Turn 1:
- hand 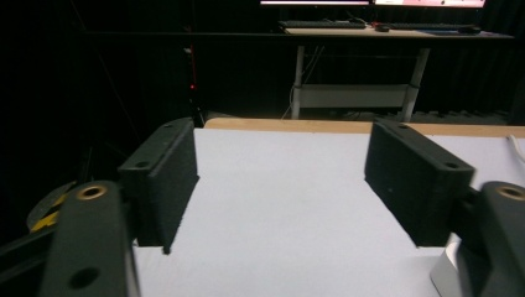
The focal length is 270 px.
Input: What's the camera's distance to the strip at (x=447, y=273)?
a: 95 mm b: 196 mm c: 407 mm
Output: b
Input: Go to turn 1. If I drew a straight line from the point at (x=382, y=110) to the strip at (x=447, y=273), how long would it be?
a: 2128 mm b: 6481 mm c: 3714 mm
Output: a
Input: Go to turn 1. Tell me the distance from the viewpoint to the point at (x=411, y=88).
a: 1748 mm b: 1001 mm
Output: a
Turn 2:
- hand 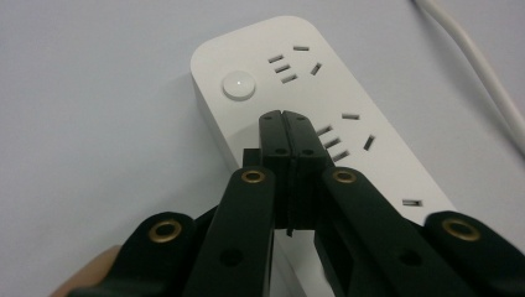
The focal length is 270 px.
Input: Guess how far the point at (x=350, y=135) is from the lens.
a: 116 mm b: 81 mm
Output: a
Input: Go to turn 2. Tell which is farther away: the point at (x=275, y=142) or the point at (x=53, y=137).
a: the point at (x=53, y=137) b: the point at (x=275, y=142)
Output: a
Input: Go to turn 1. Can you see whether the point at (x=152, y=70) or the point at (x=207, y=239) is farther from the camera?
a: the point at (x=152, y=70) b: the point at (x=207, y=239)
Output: a
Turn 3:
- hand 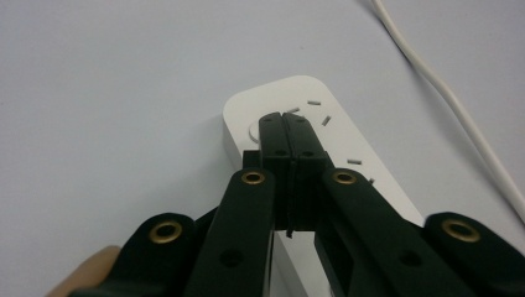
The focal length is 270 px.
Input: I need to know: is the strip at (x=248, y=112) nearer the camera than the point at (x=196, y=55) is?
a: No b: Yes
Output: b
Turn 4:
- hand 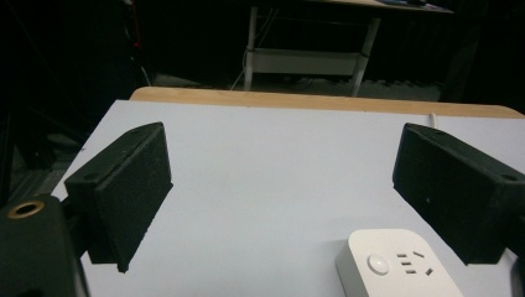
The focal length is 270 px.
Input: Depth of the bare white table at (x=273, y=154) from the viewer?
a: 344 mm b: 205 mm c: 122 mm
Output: a
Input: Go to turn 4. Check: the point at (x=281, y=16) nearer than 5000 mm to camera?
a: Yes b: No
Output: a
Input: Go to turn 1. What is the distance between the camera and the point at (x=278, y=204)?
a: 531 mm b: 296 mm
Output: b
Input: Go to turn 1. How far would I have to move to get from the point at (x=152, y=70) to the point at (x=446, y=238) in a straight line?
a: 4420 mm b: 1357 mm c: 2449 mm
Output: b
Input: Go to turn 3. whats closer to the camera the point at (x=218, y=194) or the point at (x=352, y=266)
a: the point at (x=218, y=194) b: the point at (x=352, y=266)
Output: b
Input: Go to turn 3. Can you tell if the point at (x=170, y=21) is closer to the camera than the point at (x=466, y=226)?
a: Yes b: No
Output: b
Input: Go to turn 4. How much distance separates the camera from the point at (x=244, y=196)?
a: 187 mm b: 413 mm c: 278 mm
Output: c
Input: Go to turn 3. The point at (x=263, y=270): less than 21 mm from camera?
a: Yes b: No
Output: b
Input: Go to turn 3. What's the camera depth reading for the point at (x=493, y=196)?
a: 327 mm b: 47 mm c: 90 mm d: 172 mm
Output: d
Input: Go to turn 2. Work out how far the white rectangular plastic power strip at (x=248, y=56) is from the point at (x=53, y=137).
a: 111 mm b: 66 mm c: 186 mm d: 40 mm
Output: a
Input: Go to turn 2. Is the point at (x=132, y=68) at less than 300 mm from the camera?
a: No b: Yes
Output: b
